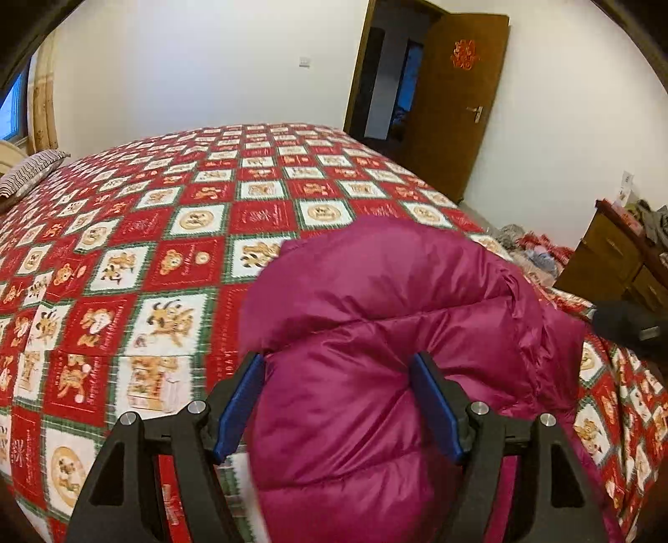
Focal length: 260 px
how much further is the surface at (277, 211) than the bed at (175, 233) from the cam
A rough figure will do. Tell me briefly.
7 cm.
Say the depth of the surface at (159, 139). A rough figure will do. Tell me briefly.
Close to 78 cm.
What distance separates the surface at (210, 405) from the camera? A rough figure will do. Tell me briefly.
Roughly 7 cm from the viewpoint.
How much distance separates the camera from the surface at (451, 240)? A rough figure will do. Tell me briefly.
Roughly 14 cm from the viewpoint.
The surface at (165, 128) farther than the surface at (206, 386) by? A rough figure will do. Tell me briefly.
Around 115 cm, I think.
